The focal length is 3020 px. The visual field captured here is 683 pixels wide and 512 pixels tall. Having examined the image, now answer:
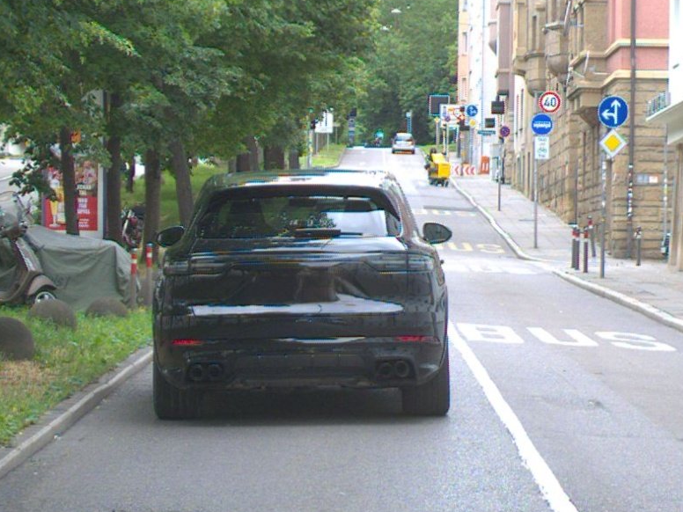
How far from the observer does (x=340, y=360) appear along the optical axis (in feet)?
61.4

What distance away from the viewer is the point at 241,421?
2042 cm

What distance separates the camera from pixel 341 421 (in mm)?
20316

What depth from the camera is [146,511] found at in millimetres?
14580

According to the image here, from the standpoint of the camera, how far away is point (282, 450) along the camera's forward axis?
59.2 feet

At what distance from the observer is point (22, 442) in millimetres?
17153

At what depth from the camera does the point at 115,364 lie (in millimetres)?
24315

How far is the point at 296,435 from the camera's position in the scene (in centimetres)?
1931

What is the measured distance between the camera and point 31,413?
19.0m
